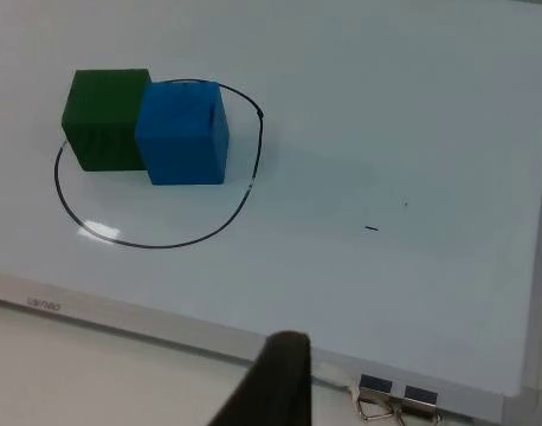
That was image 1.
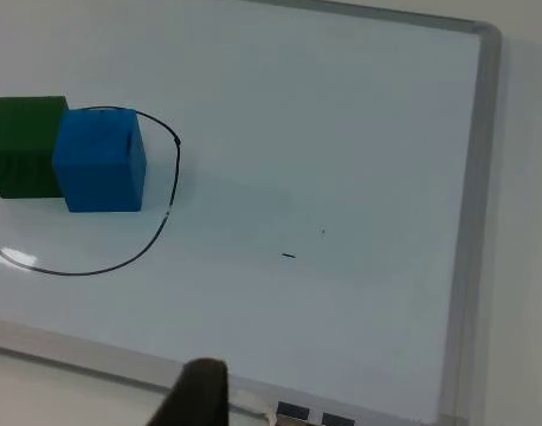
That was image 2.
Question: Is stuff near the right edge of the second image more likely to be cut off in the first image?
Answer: yes

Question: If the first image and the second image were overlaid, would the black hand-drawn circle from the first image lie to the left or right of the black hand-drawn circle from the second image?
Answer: right

